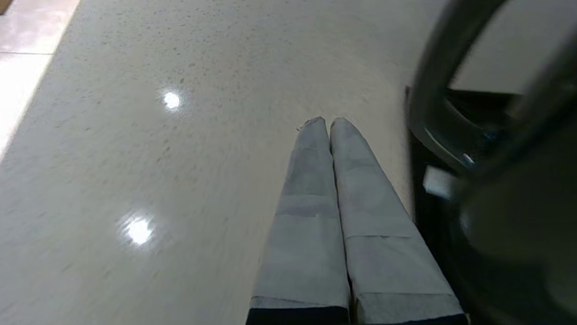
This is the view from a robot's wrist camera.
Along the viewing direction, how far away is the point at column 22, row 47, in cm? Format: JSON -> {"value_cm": 165.6}
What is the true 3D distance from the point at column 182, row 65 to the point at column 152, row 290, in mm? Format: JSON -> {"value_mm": 221}
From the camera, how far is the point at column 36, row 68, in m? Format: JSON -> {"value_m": 1.595}
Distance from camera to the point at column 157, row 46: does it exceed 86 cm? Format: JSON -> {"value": false}
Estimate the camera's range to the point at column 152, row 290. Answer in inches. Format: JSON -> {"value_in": 11.8}
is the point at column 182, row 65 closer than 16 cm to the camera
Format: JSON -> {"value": false}
